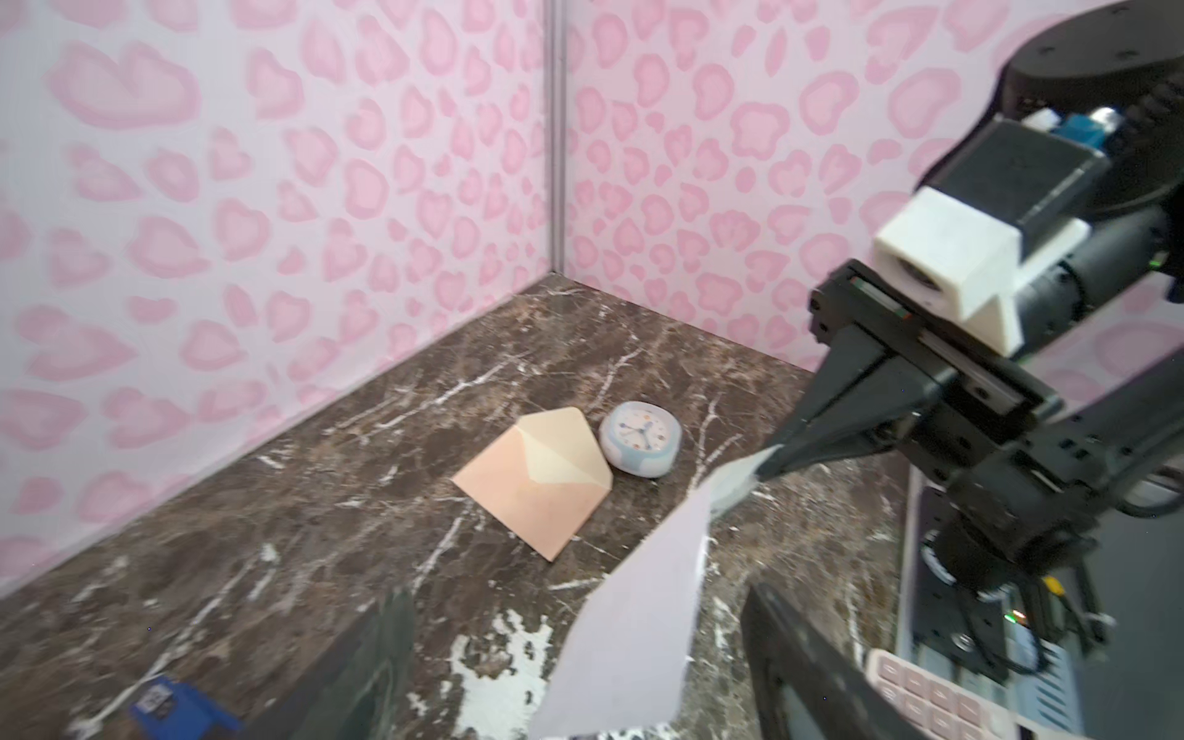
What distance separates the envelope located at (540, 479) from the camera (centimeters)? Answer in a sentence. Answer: The envelope located at (540, 479) appears at a camera distance of 51.3 cm.
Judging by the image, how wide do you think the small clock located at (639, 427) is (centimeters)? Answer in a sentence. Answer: The small clock located at (639, 427) is roughly 10.2 cm across.
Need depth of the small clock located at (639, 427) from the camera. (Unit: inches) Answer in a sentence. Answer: The distance from the camera to the small clock located at (639, 427) is 21.4 in.
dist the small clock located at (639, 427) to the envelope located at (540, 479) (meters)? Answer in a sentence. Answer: The segment joining the small clock located at (639, 427) and the envelope located at (540, 479) has a length of 0.141 m.
